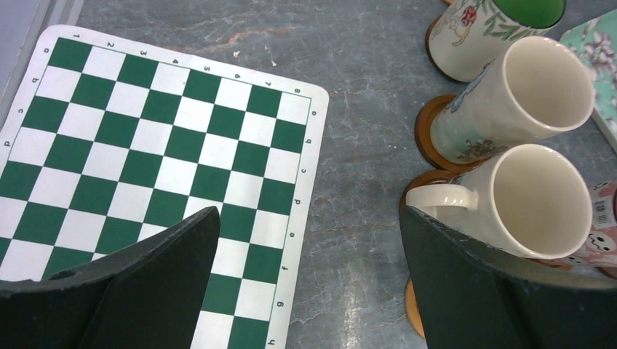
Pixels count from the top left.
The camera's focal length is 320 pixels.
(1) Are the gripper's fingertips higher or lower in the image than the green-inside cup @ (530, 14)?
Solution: lower
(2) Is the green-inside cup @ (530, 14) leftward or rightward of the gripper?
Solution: right
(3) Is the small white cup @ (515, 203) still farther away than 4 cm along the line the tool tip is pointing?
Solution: yes
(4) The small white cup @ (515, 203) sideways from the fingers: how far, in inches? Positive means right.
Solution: +7.8
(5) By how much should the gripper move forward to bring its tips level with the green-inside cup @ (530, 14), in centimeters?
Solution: 28.7
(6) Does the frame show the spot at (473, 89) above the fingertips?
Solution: yes
